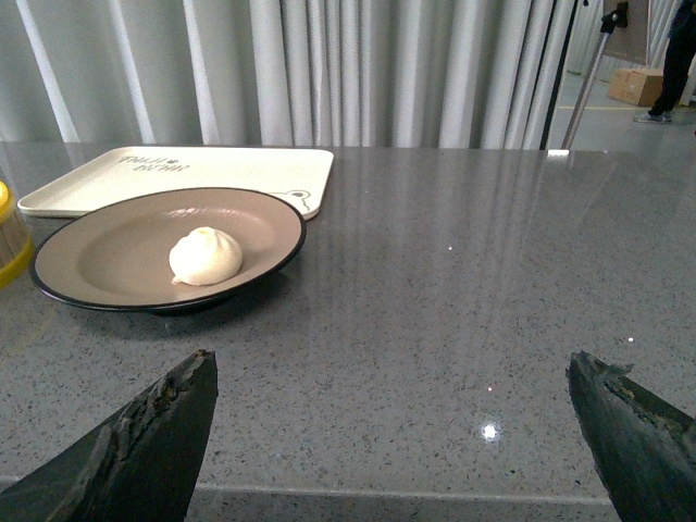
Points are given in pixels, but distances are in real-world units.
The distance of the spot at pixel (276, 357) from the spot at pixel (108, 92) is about 745 mm.
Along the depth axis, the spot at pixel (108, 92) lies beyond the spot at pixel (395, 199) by 216 mm.
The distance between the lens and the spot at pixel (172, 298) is 307 mm.
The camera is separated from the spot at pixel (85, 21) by 742 mm.
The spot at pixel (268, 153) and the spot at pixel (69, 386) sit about 525 mm from each other.
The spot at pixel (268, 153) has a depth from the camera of 737 mm.
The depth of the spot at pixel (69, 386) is 292 mm.
